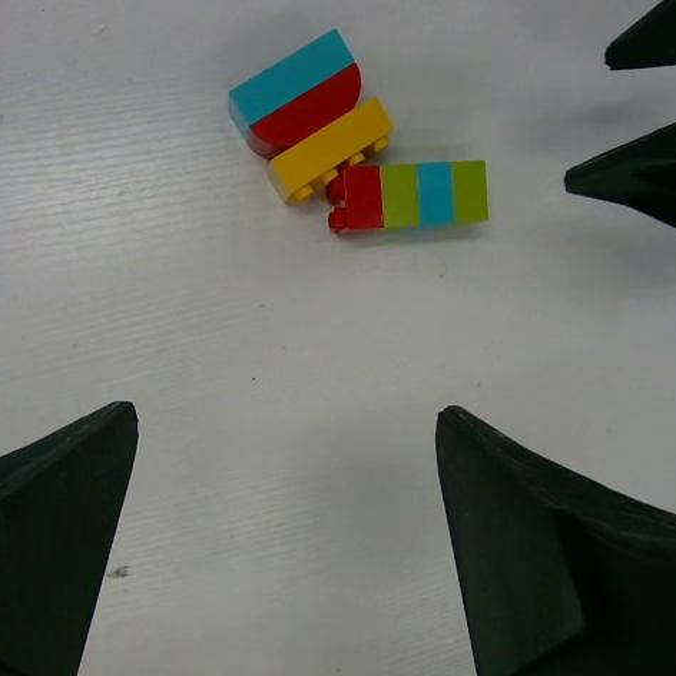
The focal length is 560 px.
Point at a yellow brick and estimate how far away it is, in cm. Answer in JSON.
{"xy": [300, 171], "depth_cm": 27.8}
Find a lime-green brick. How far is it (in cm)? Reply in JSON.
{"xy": [471, 199], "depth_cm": 29.0}
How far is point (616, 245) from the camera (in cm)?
33.6
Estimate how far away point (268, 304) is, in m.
0.311
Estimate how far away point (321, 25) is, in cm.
30.2
